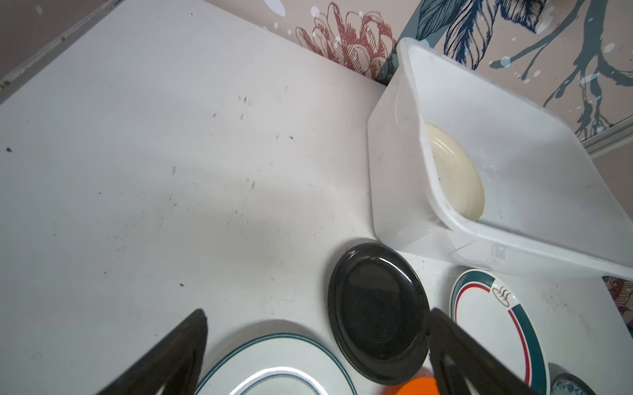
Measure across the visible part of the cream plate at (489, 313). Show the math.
Actual span ≈ 17.2 cm
Edge pixels: (456, 282), (546, 361)
Apparent span = √((546 − 456)² + (361 − 282)²) = 120 px
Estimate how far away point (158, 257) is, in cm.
23.5
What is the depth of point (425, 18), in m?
0.463
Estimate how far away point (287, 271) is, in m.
0.276
